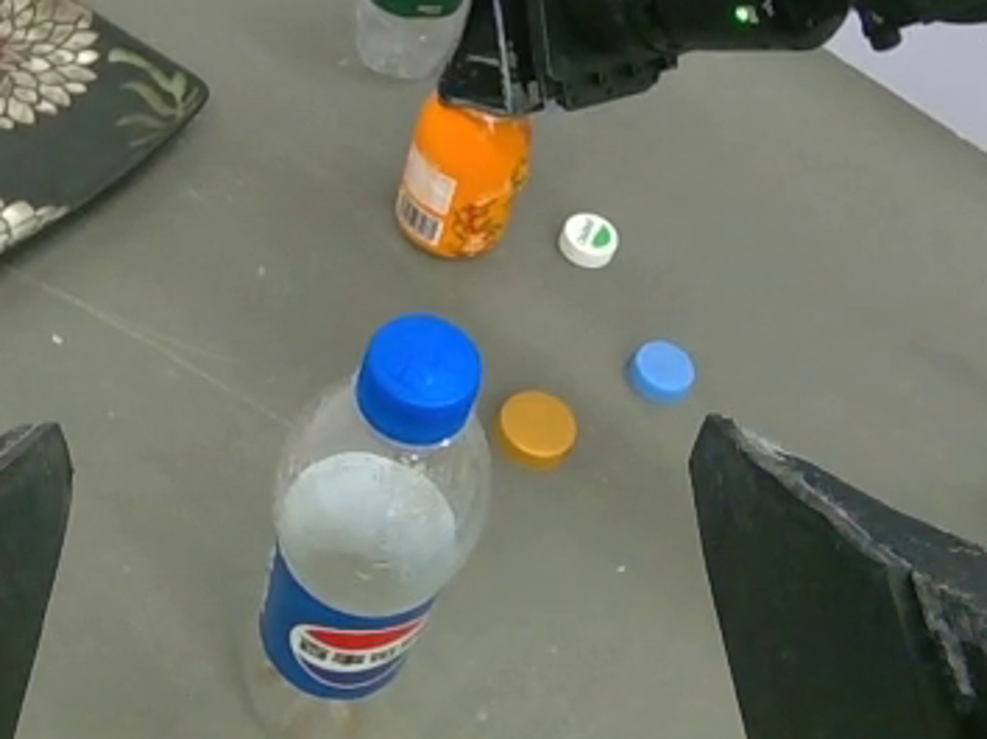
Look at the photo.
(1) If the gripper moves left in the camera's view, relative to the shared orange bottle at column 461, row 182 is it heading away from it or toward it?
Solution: away from it
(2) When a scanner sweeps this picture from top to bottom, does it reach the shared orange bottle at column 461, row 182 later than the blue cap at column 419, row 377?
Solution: no
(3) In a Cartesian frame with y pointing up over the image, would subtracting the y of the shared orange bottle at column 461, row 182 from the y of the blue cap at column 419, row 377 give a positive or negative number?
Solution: negative
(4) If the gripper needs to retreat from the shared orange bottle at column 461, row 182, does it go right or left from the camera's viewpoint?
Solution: left
